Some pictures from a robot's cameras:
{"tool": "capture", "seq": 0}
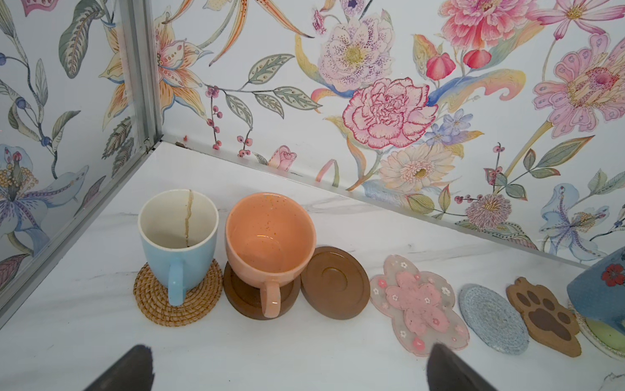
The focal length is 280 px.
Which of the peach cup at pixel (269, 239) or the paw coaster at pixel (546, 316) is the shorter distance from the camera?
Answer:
Comparing the peach cup at pixel (269, 239) with the paw coaster at pixel (546, 316), the nearer to the camera is the peach cup.
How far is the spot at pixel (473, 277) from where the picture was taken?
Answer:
The estimated depth of the spot at pixel (473, 277) from the camera is 53.3 cm.
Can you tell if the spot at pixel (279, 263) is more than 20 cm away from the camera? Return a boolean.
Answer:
true
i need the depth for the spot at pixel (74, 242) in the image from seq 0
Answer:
From where the picture was taken, the spot at pixel (74, 242) in the image from seq 0 is about 36.4 cm away.
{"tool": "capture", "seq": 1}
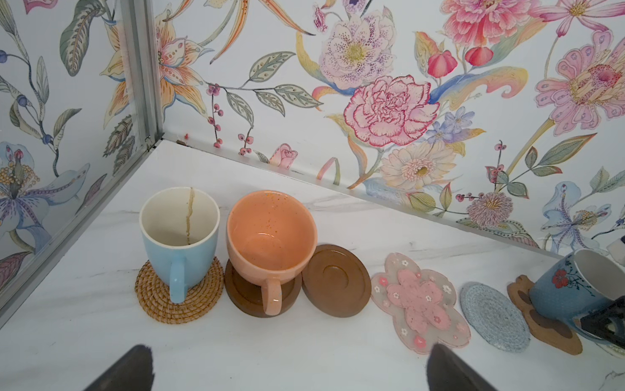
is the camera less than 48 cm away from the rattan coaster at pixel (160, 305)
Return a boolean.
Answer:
true
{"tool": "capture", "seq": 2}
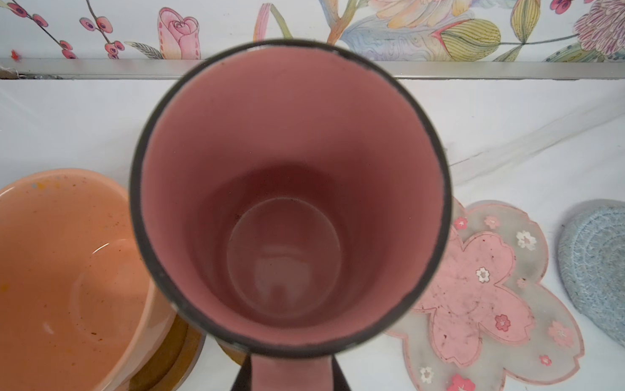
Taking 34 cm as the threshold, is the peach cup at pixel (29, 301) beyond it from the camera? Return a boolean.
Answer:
false
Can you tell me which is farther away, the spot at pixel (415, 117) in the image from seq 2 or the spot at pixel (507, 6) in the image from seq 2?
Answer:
Given the spot at pixel (415, 117) in the image from seq 2 and the spot at pixel (507, 6) in the image from seq 2, the farther one from the lens is the spot at pixel (507, 6) in the image from seq 2.
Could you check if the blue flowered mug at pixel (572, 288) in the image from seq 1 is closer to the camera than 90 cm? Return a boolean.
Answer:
true
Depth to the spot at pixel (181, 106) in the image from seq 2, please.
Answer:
Seen from the camera, the spot at pixel (181, 106) in the image from seq 2 lies at a depth of 7.6 cm.
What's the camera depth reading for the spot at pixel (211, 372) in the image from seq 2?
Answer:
The camera depth at the spot at pixel (211, 372) in the image from seq 2 is 19.4 cm.
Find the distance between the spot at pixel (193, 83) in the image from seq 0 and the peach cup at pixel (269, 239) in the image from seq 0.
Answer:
The Euclidean distance from the spot at pixel (193, 83) in the image from seq 0 to the peach cup at pixel (269, 239) in the image from seq 0 measures 31.6 cm.
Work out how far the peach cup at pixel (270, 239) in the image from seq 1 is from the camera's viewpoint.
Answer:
The peach cup at pixel (270, 239) in the image from seq 1 has a depth from the camera of 42.5 cm.
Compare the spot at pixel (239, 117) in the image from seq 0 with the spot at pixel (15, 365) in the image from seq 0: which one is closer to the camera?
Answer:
When the spot at pixel (239, 117) in the image from seq 0 and the spot at pixel (15, 365) in the image from seq 0 are compared by distance to the camera, the closer is the spot at pixel (15, 365) in the image from seq 0.
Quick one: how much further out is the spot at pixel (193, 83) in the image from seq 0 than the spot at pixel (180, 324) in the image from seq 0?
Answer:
Compared with the spot at pixel (180, 324) in the image from seq 0, the spot at pixel (193, 83) in the image from seq 0 is farther from the lens by 19.3 cm.
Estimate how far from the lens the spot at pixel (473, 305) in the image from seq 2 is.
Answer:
The spot at pixel (473, 305) in the image from seq 2 has a depth from the camera of 21.7 cm.
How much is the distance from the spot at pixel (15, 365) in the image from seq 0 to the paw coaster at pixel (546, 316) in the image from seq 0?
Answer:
Taking depth into account, the spot at pixel (15, 365) in the image from seq 0 and the paw coaster at pixel (546, 316) in the image from seq 0 are 73.3 cm apart.
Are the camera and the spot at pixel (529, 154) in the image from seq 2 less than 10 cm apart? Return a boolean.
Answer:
false
